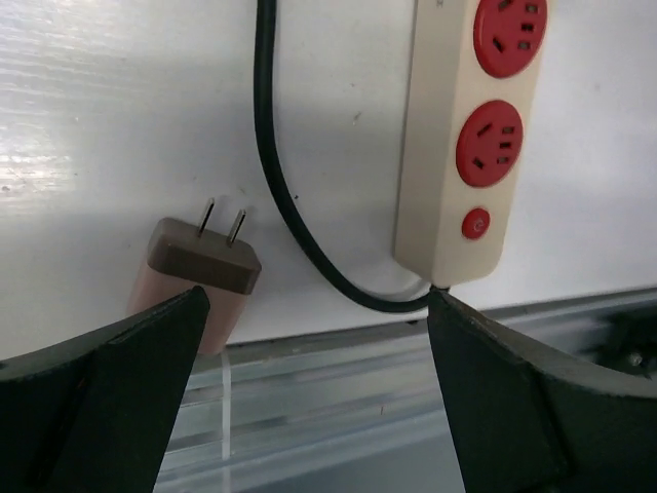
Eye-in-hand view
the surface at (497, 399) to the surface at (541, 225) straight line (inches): 7
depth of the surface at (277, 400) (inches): 9
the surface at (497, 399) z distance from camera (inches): 3
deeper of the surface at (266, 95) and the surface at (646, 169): surface at (646, 169)
